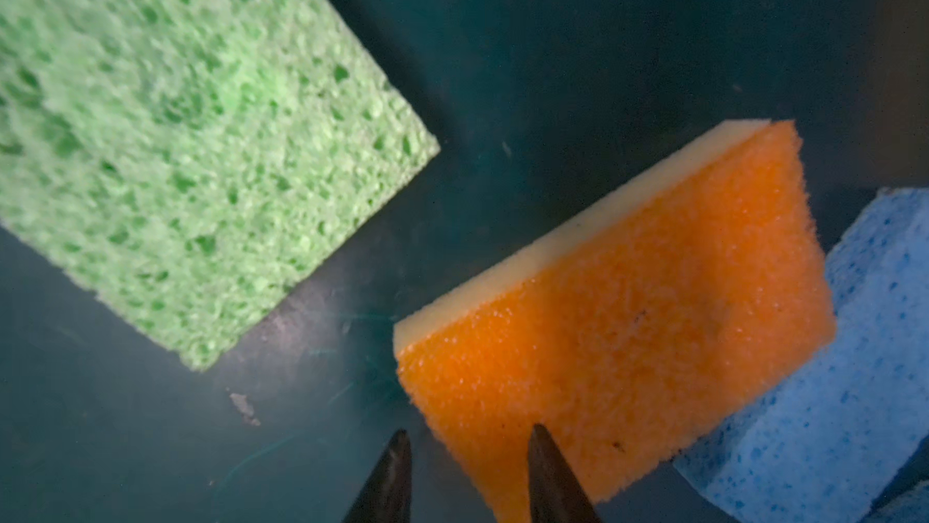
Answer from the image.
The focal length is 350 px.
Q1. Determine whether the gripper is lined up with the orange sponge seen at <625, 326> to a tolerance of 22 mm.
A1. no

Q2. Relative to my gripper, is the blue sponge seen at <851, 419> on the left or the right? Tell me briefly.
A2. Should be right.

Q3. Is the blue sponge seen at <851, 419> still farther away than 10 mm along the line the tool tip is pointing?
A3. yes

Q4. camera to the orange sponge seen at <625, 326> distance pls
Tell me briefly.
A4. Roughly 89 mm.

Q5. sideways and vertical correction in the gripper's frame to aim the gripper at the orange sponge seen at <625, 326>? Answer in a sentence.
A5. It's 42 mm to the right and 30 mm up.

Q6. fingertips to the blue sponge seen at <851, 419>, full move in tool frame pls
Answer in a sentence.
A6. In the end effector's own frame, reaching the blue sponge seen at <851, 419> takes a move of 140 mm to the right, 20 mm down and 22 mm forward.

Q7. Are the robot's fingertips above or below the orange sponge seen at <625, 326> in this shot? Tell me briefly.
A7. The robot's fingertips appear below the orange sponge seen at <625, 326> in the shot.

